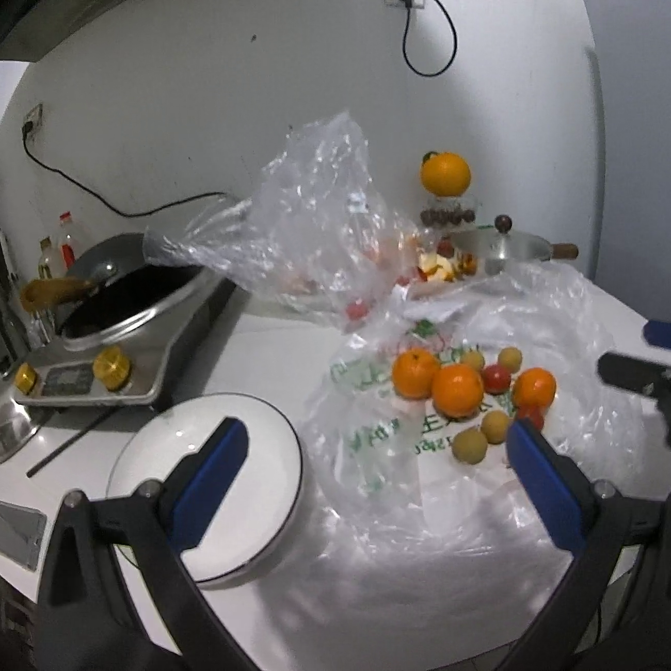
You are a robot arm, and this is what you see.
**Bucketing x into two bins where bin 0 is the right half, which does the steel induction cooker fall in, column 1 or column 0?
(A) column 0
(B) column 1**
(B)

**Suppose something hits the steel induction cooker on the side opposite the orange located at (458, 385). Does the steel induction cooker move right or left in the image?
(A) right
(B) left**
(A)

